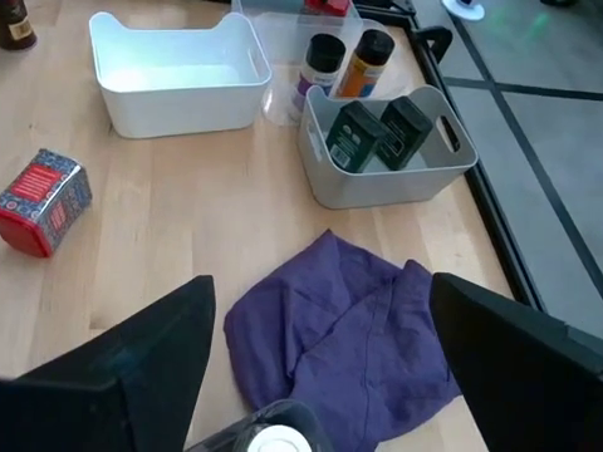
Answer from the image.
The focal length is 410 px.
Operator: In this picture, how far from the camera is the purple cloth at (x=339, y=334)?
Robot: 407 millimetres.
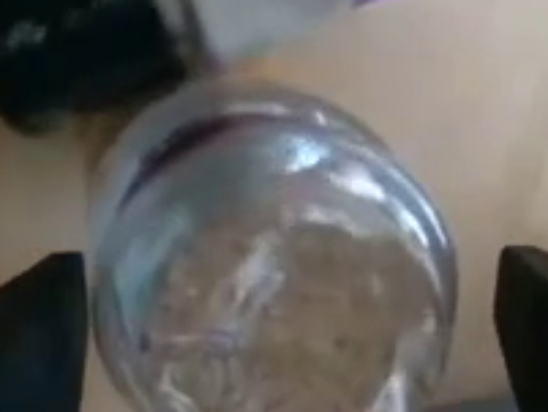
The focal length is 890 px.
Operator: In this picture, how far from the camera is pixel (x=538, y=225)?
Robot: 155 millimetres.
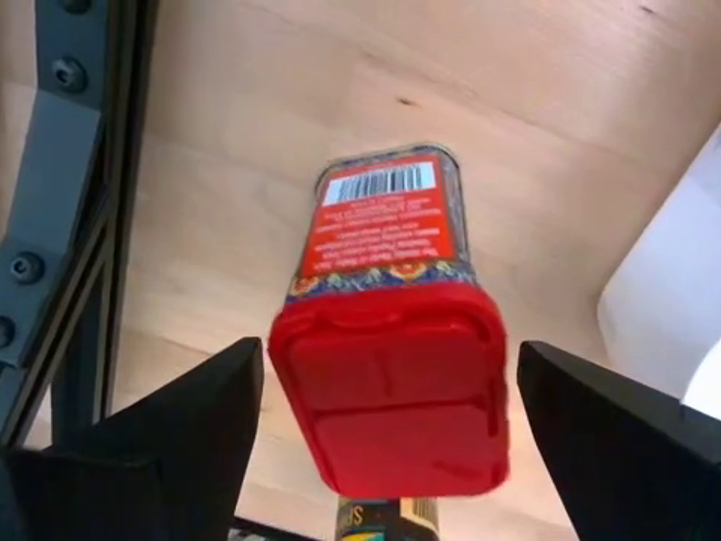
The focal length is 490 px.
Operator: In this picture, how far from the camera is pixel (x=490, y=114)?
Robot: 149 millimetres.
